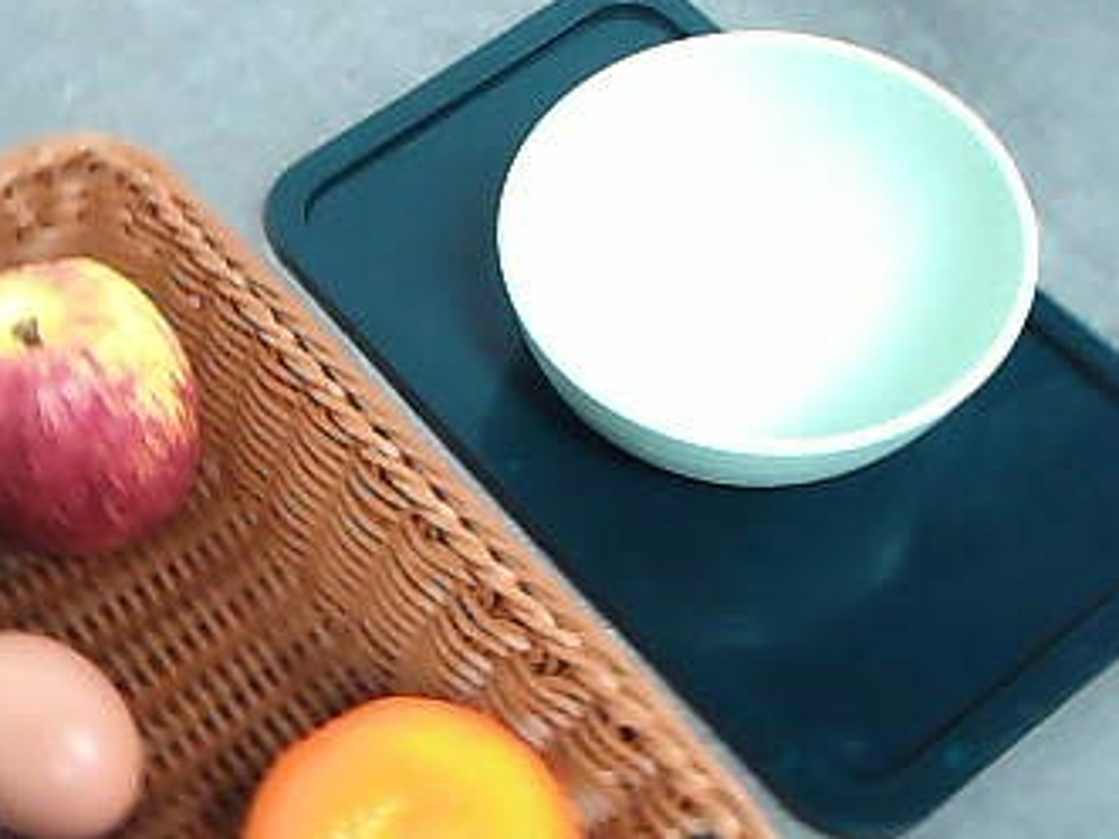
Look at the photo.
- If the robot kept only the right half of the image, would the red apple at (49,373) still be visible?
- no
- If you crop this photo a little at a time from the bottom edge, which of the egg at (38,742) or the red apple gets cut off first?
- the egg
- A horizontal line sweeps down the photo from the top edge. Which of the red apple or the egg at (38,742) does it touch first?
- the red apple
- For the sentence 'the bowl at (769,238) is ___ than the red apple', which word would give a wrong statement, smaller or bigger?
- smaller
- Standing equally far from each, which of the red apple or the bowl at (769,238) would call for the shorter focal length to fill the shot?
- the bowl
